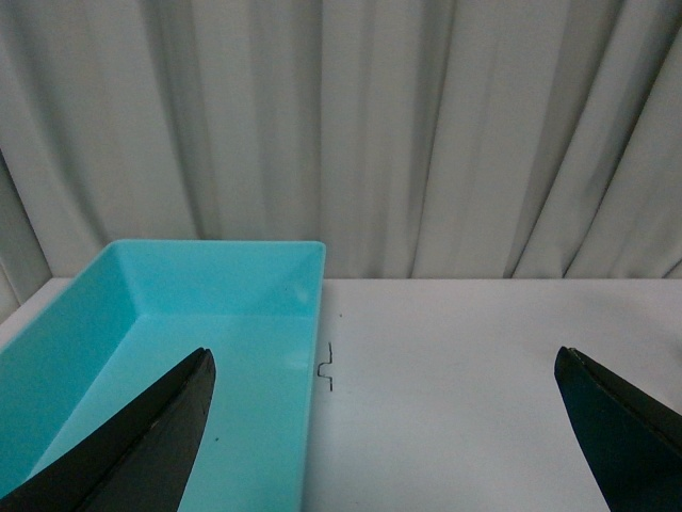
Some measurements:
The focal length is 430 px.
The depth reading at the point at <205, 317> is 0.524 meters.
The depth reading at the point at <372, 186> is 0.520 meters.
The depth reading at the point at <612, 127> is 0.489 meters.
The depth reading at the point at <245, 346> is 0.482 meters.
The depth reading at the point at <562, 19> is 0.416 meters.
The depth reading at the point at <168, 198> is 0.519 meters.
